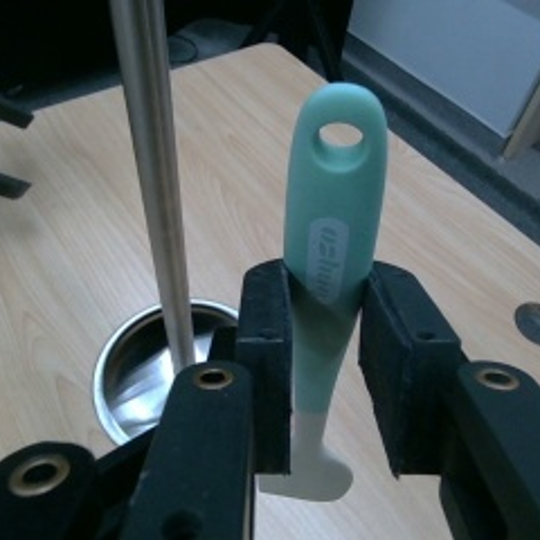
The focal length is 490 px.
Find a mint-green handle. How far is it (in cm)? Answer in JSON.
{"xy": [338, 174], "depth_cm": 8.5}
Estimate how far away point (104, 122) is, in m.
0.592
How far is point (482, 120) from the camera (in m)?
1.577
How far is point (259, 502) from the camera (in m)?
0.346
